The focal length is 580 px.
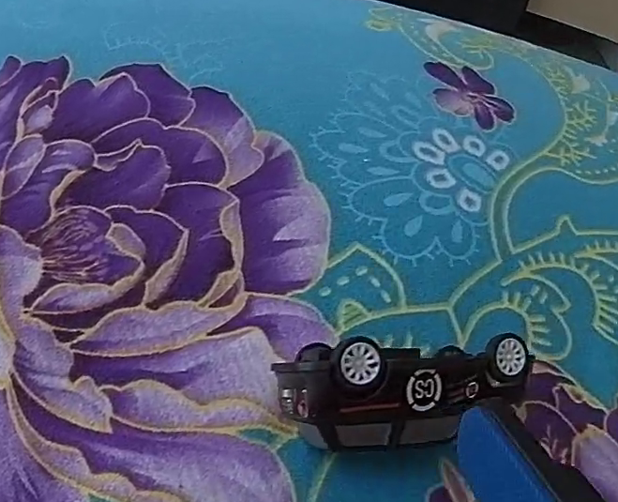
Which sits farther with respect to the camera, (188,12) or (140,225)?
(188,12)

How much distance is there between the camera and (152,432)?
14.2 centimetres

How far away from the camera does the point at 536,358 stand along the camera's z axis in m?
0.185

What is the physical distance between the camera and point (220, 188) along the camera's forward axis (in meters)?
0.199

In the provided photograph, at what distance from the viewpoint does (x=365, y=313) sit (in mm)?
180

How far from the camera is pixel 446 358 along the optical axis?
0.142 m

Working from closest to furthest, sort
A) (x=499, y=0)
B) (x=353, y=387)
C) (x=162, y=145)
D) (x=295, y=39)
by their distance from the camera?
(x=353, y=387) < (x=162, y=145) < (x=295, y=39) < (x=499, y=0)

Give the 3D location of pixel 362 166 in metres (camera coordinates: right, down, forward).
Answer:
(0.021, -0.032, 0.218)

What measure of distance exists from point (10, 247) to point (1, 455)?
0.227 feet

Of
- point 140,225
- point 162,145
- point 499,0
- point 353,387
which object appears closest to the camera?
point 353,387

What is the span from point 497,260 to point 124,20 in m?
0.201

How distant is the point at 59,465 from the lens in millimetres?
130

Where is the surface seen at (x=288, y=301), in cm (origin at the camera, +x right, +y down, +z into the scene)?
(-0.6, 1.6, 17.8)

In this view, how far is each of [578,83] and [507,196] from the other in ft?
0.407

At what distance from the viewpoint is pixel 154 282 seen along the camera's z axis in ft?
0.563

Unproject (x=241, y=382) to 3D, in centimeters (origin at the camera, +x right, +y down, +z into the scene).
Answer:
(-1.8, 3.7, 15.7)

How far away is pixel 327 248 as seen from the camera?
0.193 m

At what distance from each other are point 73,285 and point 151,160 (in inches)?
2.33

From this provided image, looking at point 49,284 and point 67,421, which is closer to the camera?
point 67,421

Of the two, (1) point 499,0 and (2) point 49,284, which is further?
(1) point 499,0

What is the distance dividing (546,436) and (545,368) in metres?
0.026

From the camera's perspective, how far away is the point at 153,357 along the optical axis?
15.6 centimetres
